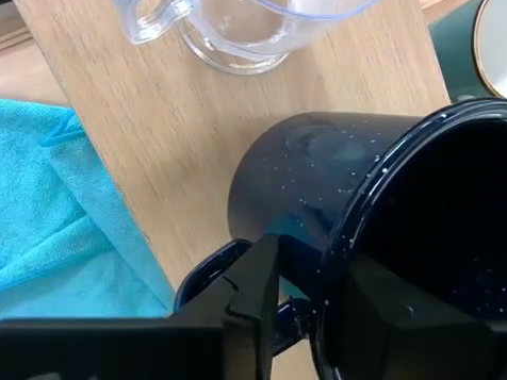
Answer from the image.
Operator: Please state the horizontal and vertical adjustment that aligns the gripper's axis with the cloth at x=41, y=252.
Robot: 19.7 cm left and 8.4 cm down
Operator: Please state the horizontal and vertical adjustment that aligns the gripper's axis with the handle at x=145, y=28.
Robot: 5.5 cm left and 6.8 cm up
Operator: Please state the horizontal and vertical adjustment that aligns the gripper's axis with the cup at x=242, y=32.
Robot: 2.6 cm left and 7.1 cm up
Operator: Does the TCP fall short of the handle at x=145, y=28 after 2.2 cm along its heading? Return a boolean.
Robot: true
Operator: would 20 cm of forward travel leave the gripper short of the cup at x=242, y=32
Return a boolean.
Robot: false
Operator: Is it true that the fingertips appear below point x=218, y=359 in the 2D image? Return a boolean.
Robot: false
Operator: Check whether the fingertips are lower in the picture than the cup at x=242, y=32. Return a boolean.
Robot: true
